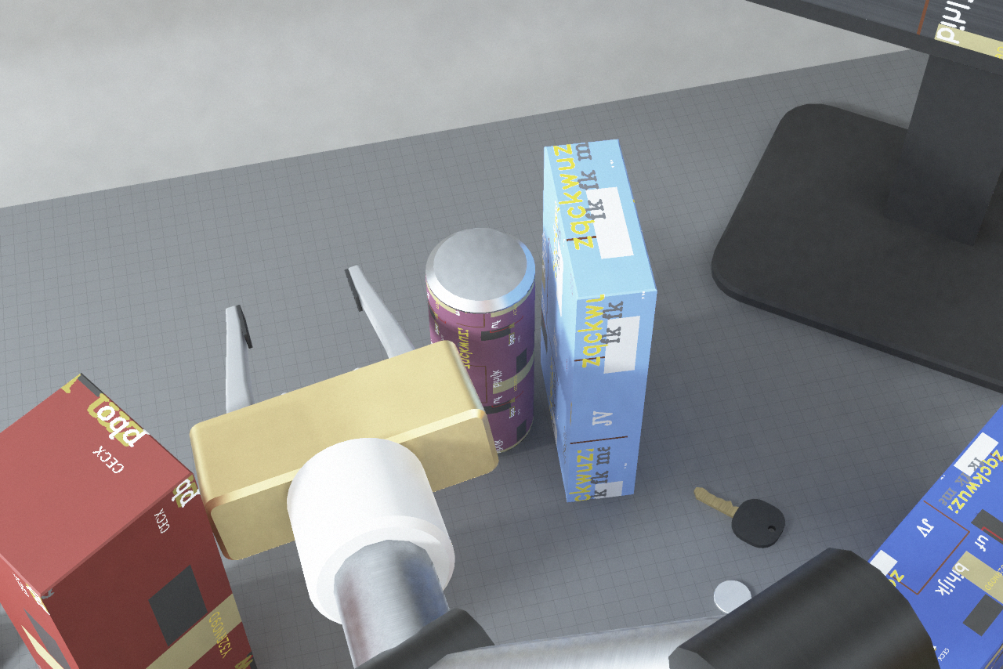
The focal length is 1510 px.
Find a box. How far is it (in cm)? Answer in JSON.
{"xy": [595, 317], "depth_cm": 67.4}
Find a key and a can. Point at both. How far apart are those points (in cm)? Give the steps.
Key: at (748, 518), depth: about 79.0 cm
Can: at (488, 322), depth: about 72.0 cm
Offset in the image plane: about 17.0 cm
Depth offset = 79.0 - 72.0 = 7.0 cm
Distance = sqrt(offset in the image plane^2 + depth offset^2) = sqrt(17.0^2 + 7.0^2) = 18.4 cm
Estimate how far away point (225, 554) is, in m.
0.642
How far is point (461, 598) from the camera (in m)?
0.768
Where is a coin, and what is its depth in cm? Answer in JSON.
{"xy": [730, 595], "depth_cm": 76.5}
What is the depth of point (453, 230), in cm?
91.6
